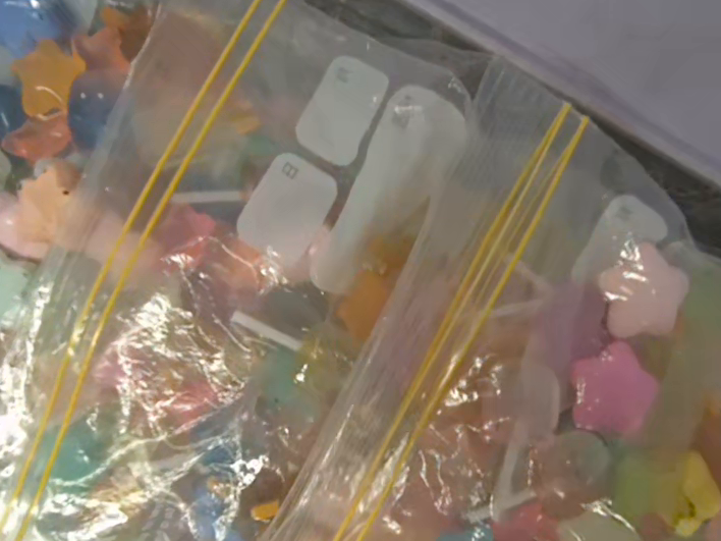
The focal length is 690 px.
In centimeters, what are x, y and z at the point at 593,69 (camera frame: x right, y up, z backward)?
(7.0, 5.5, -21.0)

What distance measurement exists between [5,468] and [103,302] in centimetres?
5.2

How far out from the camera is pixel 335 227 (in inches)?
7.50

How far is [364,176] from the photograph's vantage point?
0.192m

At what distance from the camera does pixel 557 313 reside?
7.39 inches

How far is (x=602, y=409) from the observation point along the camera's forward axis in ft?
0.591

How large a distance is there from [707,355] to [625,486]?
0.040m

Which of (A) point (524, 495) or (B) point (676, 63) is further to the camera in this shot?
(B) point (676, 63)

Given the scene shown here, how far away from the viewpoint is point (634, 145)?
0.206m

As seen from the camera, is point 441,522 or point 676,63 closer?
point 441,522

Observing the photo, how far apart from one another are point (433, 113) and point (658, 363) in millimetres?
89

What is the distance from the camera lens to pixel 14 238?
8.09 inches

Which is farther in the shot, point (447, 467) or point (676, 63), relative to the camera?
point (676, 63)

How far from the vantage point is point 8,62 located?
0.725ft

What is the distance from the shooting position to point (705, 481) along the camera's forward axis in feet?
0.573

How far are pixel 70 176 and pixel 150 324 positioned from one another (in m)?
0.049

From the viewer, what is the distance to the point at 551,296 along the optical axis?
0.617 feet

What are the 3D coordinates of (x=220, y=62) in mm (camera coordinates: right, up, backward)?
(-38, 53, -201)

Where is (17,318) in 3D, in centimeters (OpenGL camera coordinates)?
(-9.5, -1.3, -19.7)

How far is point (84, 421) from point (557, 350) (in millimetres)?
132

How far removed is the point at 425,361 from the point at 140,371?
7.8cm
